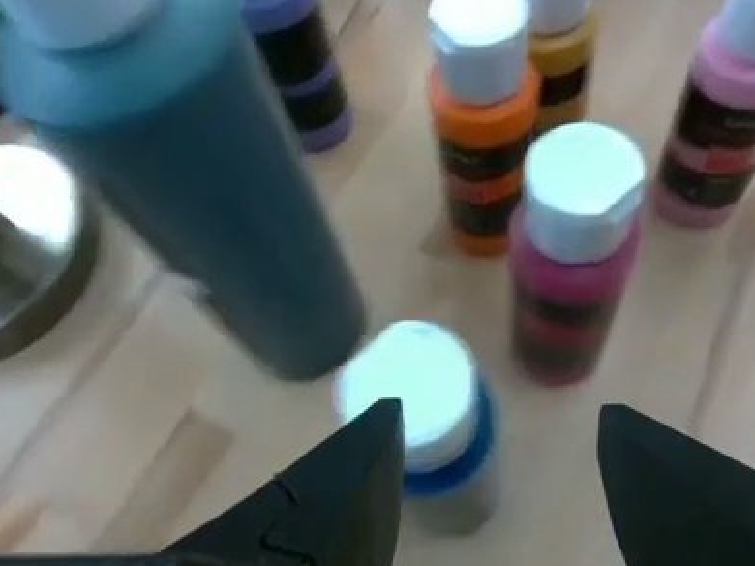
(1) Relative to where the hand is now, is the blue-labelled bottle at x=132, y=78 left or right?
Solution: left
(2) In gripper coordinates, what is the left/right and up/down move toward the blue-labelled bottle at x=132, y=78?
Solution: left: 0.067 metres, then up: 0.058 metres
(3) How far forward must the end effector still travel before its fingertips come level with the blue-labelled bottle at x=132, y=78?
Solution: 0.024 metres
